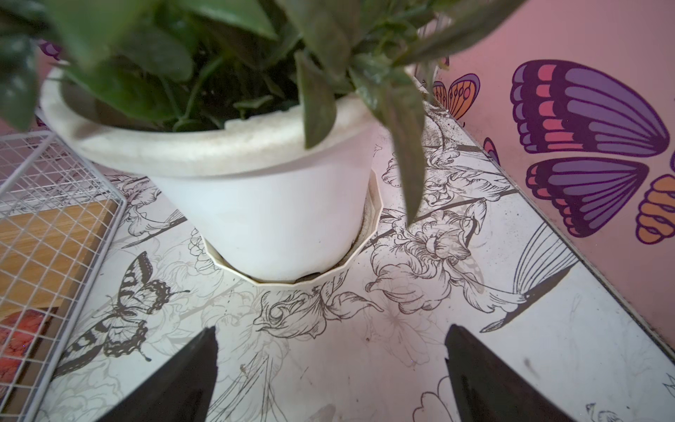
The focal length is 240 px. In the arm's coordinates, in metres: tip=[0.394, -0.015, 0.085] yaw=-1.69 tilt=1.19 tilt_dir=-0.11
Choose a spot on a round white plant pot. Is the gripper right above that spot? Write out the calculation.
Round white plant pot: at (272, 198)
Spot straight below the gripper: (335, 376)
Error right in the picture ~ -0.025 m
Error up in the picture ~ 0.042 m
Picture right, in the arm's axes = (cos(yaw), sin(yaw)) = (cos(-1.69), sin(-1.69)) = (-0.119, -0.993)
Picture up, in the arm's axes = (-sin(yaw), cos(yaw)) = (0.993, -0.119)
Move = error right * picture right + error up * picture up = -0.025 * (-0.119, -0.993) + 0.042 * (0.993, -0.119) = (0.045, 0.020) m
Goal = tip + move = (0.394, -0.015) + (0.045, 0.020) = (0.439, 0.005) m
Length of the move = sqrt(0.045**2 + 0.020**2) = 0.049 m
Lined up (within 0.02 m)? 0.049 >= 0.02, so no
